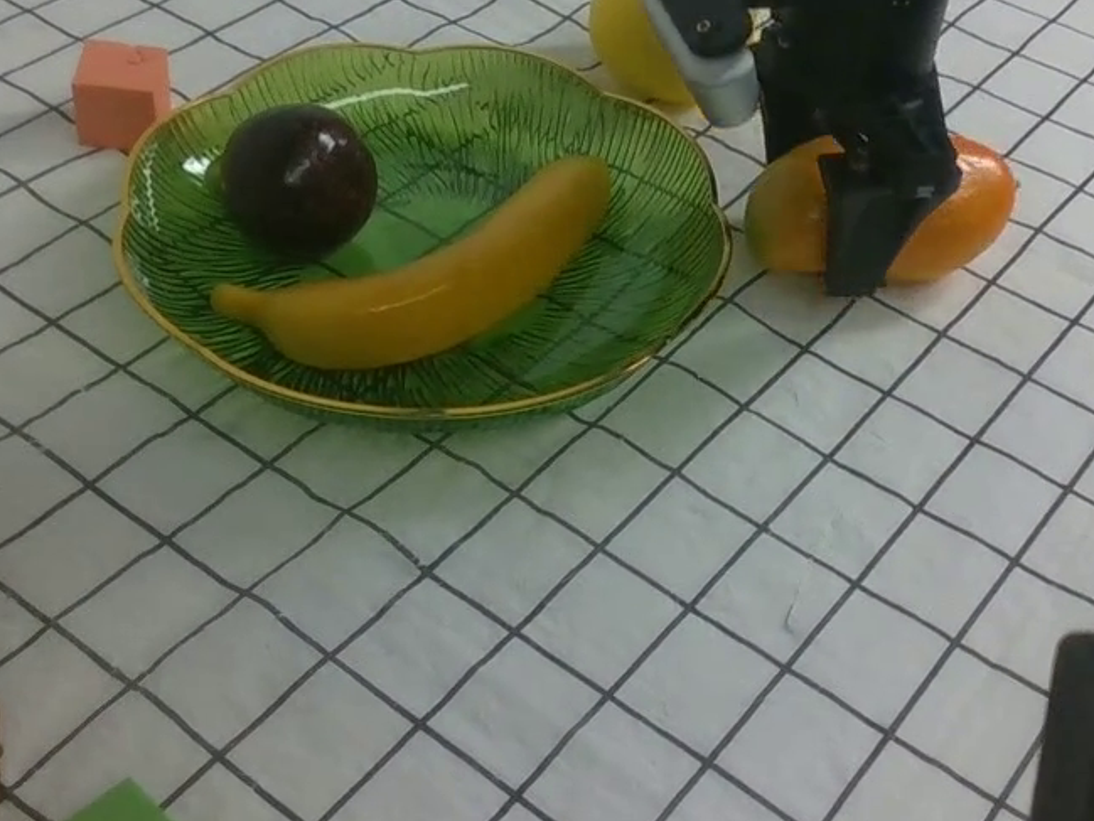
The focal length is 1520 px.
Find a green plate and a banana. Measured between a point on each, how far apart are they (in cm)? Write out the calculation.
Green plate: pixel (462, 112), depth: about 71.8 cm
Banana: pixel (371, 322), depth: about 56.9 cm
Offset across the image: about 10.5 cm
Depth offset = 71.8 - 56.9 = 14.9 cm
Distance = sqrt(offset across the image^2 + depth offset^2) = sqrt(10.5^2 + 14.9^2) = 18.2 cm
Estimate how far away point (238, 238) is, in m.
0.64
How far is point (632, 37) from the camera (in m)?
0.75
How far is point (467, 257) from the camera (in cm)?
59.7
